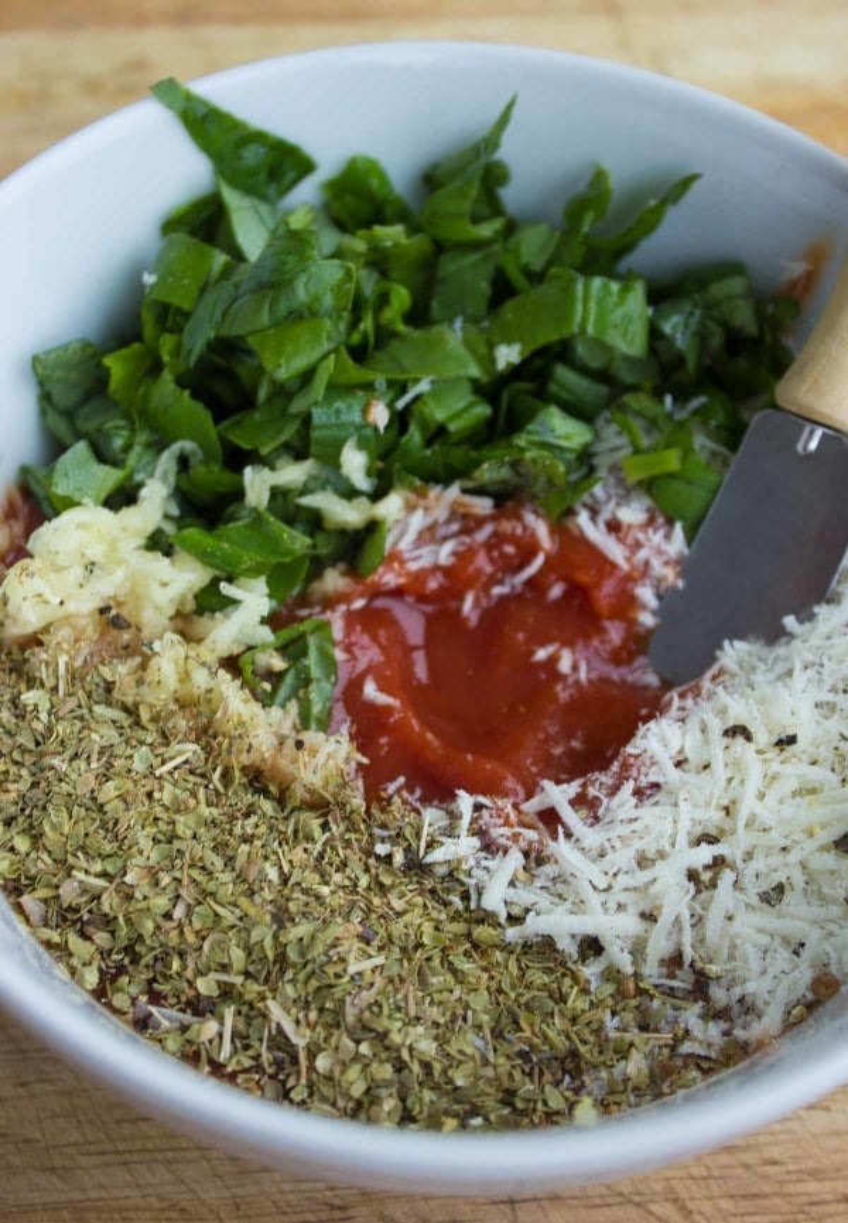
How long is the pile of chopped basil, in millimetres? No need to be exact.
110
